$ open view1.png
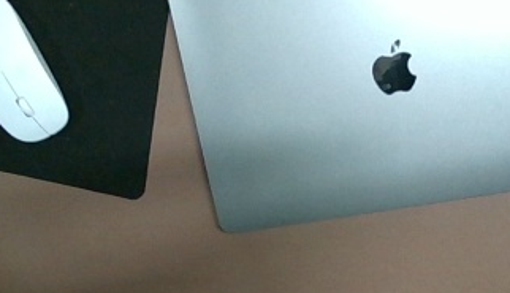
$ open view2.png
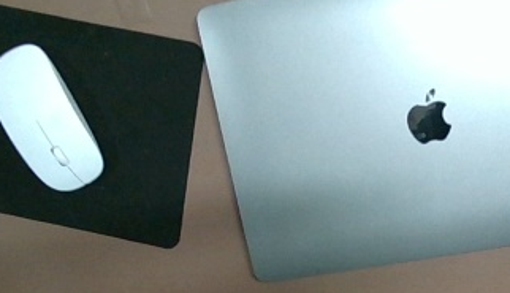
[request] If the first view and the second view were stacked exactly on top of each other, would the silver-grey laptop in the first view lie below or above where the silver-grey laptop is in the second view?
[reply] above
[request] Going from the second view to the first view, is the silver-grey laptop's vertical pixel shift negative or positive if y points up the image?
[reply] positive
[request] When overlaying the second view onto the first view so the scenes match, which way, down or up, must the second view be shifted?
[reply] up
